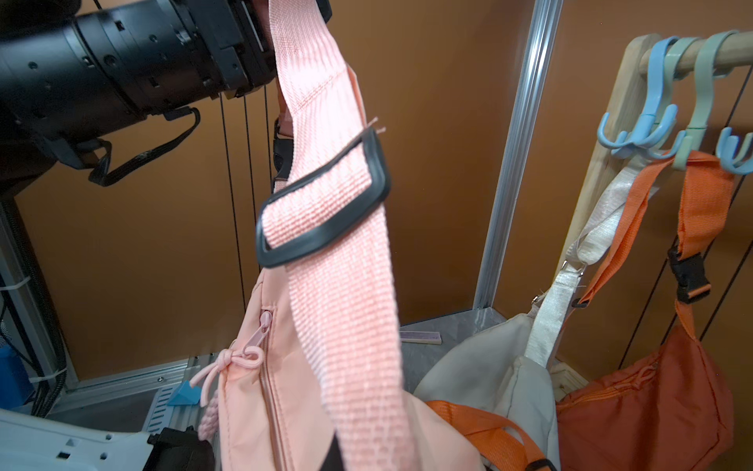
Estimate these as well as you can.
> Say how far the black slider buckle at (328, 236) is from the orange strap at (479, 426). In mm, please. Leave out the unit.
371
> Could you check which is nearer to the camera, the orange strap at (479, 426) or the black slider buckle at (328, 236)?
black slider buckle
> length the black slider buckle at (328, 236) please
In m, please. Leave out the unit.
0.04
